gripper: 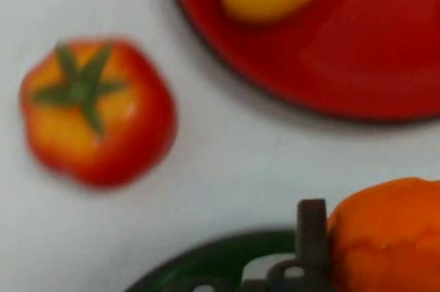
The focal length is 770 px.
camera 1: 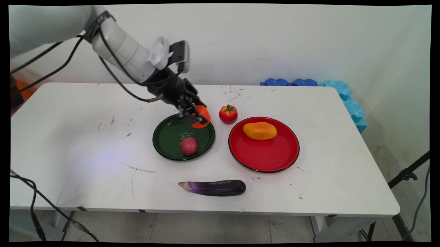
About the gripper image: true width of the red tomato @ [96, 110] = 0.069 metres
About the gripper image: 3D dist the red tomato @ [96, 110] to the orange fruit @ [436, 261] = 0.235 metres
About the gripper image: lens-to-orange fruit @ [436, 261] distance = 0.160 metres
